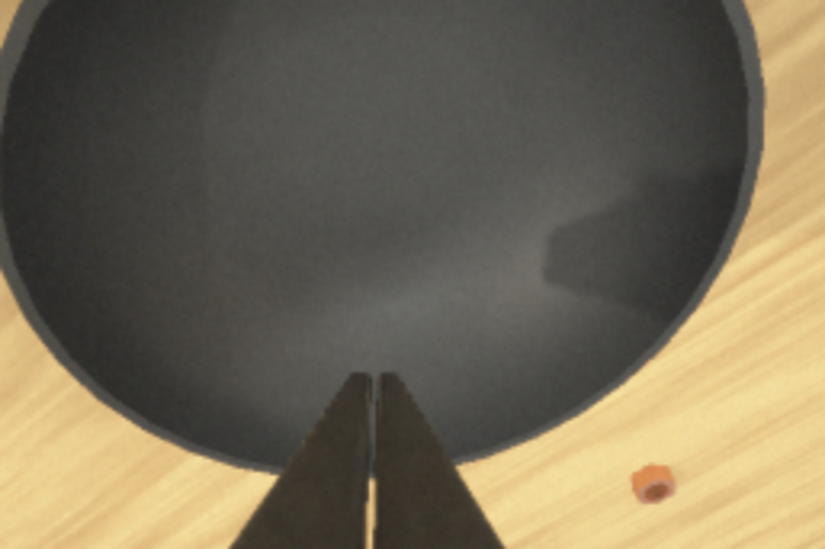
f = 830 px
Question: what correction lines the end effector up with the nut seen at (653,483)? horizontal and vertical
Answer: right: 3.7 in, then down: 3.2 in

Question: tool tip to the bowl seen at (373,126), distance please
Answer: 2.7 in

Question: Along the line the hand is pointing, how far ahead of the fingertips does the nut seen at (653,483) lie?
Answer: 4.3 in

